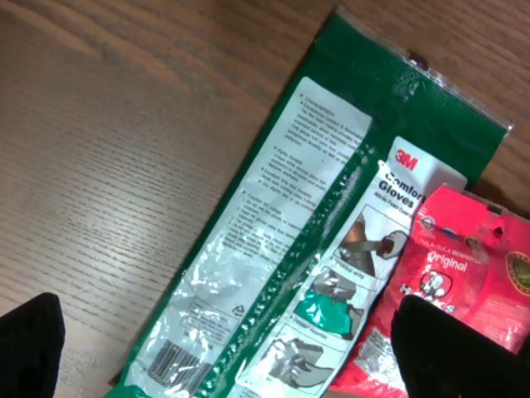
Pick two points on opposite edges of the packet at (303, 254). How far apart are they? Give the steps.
Real size ≈ 12.0 cm
Edge pixels: (221, 201), (373, 299)
Apparent size = sqrt((373 - 221)^2 + (299 - 201)^2) = 181 px
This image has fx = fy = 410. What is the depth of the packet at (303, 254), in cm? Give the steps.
Depth = focal length * real size / apparent size = 410 * 12.0 / 181 = 27.2 cm
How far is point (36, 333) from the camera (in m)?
0.084
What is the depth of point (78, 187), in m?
0.262
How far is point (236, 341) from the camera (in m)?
0.274
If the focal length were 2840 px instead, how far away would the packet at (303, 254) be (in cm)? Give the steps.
Depth = focal length * real size / apparent size = 2840 * 12.0 / 181 = 188.3 cm
